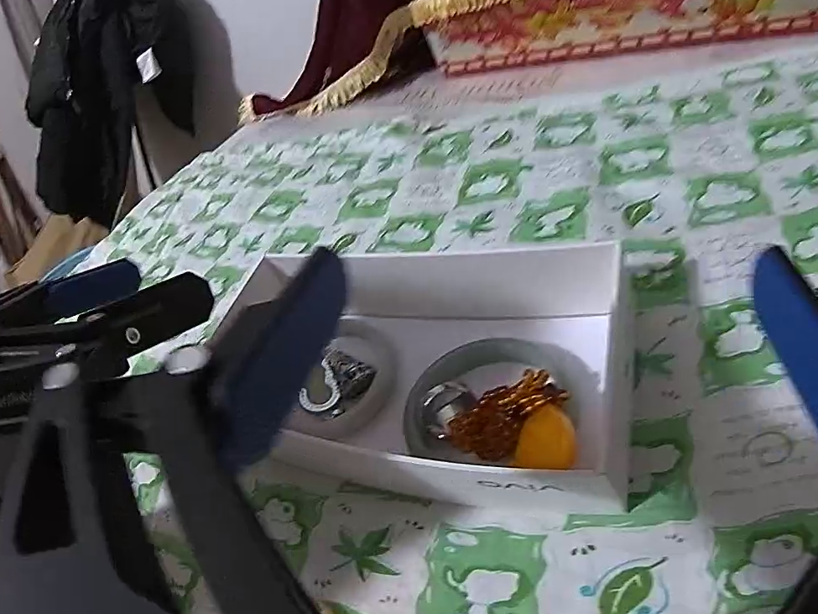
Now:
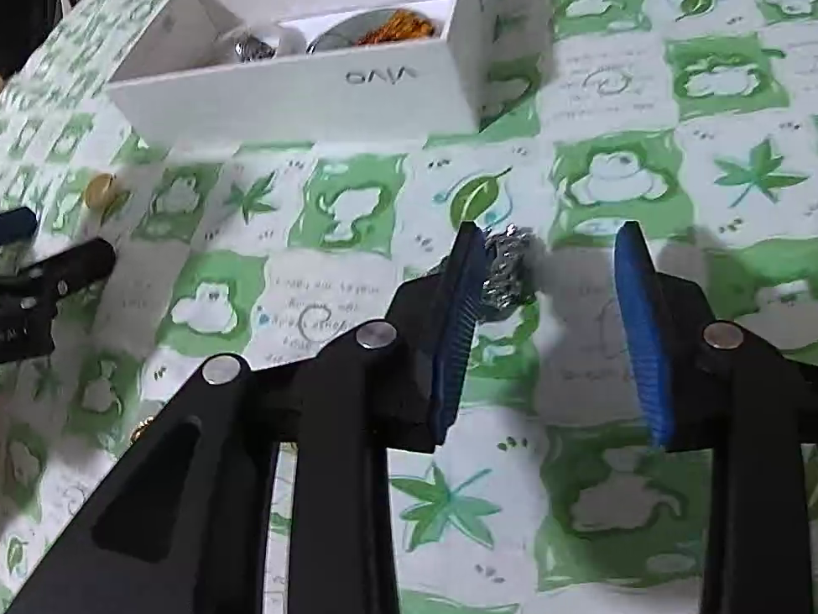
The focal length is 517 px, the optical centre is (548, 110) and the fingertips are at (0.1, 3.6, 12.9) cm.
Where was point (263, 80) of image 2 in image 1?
[378, 463]
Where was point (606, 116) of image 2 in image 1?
[768, 493]
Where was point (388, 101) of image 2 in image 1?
[527, 497]
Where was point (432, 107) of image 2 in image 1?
[576, 501]
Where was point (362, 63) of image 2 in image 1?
[499, 478]
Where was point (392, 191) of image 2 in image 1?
[531, 578]
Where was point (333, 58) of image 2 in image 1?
[463, 469]
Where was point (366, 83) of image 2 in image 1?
[501, 488]
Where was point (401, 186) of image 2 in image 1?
[542, 575]
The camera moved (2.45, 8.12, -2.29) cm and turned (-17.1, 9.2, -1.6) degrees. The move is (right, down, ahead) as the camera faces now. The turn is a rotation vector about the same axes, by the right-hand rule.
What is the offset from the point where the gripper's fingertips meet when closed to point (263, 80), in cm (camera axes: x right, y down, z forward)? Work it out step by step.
Same point in image 1: (378, 463)
Lens distortion: too large to triangulate
Depth by eye ≈ 17.2 cm
Right of the camera ≈ -10.6 cm
Down from the camera ≈ -1.1 cm
From the fingertips = (right, down, depth) - fingertips = (-10.6, -1.1, 17.2) - (0.1, 3.6, 12.9) = (-10.7, -4.7, 4.3) cm
Would the fingertips close on that exact spot? no
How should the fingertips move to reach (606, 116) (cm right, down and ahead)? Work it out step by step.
Same point in image 1: (768, 493)
Lens distortion: too large to triangulate
Depth by eye ≈ 18.5 cm
Right of the camera = (x - centre x) * depth / focal length = (606 - 548) * 18.5 / 517 = 2.1 cm
Down from the camera = (y - centre y) * depth / focal length = (116 - 110) * 18.5 / 517 = 0.2 cm
From the fingertips = (right, down, depth) - fingertips = (2.1, 0.2, 18.5) - (0.1, 3.6, 12.9) = (2.0, -3.4, 5.6) cm
Would the fingertips close on that exact spot? no
